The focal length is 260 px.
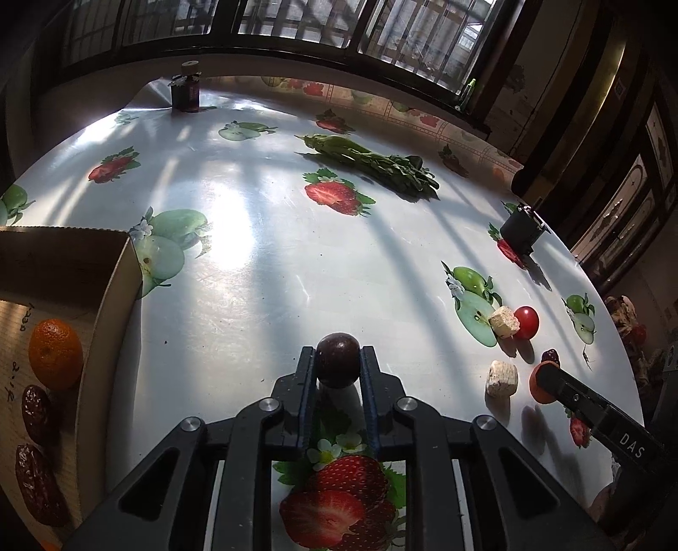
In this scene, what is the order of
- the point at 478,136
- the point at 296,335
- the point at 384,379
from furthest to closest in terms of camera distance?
1. the point at 478,136
2. the point at 296,335
3. the point at 384,379

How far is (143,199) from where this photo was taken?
0.171m

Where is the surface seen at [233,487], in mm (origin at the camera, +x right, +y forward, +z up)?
(-25, 45, -48)

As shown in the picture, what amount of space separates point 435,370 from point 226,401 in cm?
12.5

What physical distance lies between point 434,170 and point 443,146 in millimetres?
123

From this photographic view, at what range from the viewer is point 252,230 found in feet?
0.603

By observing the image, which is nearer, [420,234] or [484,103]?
[420,234]

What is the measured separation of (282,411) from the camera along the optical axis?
76mm

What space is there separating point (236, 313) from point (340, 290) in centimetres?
6.9

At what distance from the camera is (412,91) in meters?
0.863

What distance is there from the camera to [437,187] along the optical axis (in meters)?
0.331

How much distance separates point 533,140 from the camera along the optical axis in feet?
3.031

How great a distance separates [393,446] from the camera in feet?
0.214

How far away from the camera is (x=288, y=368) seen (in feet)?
0.424

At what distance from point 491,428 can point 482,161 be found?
61.2 cm

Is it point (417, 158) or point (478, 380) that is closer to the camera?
point (478, 380)

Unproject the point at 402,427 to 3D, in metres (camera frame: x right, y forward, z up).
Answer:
(0.021, 0.072, -0.045)
